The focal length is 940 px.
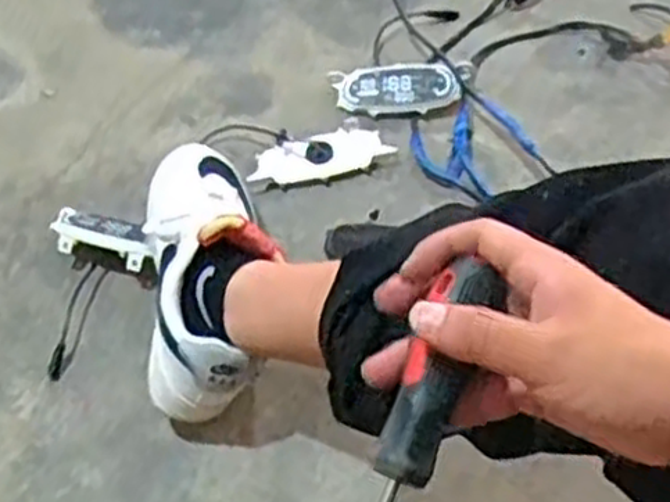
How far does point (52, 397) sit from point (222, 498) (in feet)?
0.637

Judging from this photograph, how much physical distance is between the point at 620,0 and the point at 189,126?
0.527m

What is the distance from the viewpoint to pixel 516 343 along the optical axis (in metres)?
0.385

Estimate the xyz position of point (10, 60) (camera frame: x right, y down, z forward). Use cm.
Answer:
(-38.2, -22.4, 110.3)

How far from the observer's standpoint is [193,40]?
1.089 metres

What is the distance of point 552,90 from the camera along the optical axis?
3.324 ft

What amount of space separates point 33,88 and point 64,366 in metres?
0.366

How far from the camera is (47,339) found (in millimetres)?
894

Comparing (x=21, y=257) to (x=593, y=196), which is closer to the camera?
(x=593, y=196)

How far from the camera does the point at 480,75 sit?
40.06 inches

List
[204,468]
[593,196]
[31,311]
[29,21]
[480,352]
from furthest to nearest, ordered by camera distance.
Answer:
[29,21]
[31,311]
[204,468]
[593,196]
[480,352]

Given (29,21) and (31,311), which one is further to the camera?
(29,21)

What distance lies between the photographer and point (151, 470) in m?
0.816

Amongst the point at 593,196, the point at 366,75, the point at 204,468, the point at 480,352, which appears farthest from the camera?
the point at 366,75

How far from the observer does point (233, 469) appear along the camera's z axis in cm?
80.6

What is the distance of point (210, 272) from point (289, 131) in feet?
0.893

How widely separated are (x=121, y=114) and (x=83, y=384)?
32.8 cm

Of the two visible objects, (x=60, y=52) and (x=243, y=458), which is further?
(x=60, y=52)

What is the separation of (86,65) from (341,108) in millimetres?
302

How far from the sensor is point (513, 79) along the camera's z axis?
102.2 centimetres

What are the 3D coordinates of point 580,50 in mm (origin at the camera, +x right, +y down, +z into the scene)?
(275, -224, 1055)

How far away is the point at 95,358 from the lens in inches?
34.84

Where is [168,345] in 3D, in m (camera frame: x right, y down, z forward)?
(-0.138, 0.079, 0.777)
